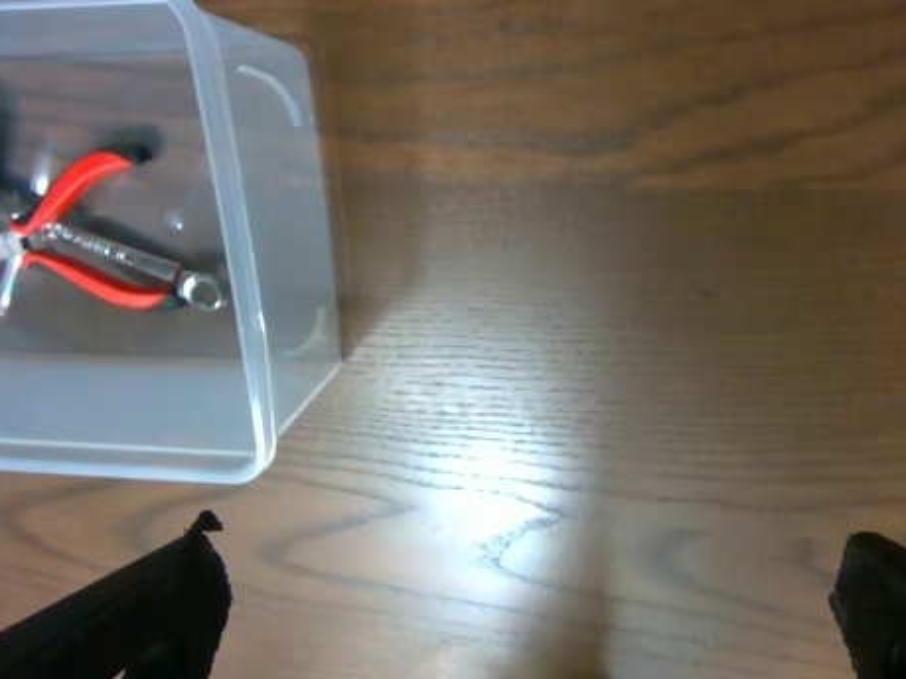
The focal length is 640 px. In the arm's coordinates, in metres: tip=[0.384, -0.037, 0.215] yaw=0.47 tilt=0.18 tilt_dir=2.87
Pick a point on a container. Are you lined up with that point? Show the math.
Container: pixel (85, 387)
Going straight down, the gripper lands at: (590, 282)
Offset right in the picture ≈ -0.277 m
Offset up in the picture ≈ -0.064 m
Picture right, in the arm's axes = (cos(yaw), sin(yaw)) = (cos(0.47), sin(0.47)) = (0.892, 0.453)
Picture up, in the arm's axes = (-sin(yaw), cos(yaw)) = (-0.453, 0.892)
Move = offset right × picture right + offset up × picture up = -0.277 × (0.892, 0.453) + (-0.064) × (-0.453, 0.892) = (-0.218, -0.183) m
New position = tip + move = (0.384, -0.037) + (-0.218, -0.183) = (0.166, -0.220) m
Distance to move = √((-0.218)² + (-0.183)²) = 0.285 m
Lined up (within 0.02 m)? 0.285 ≥ 0.02, so no
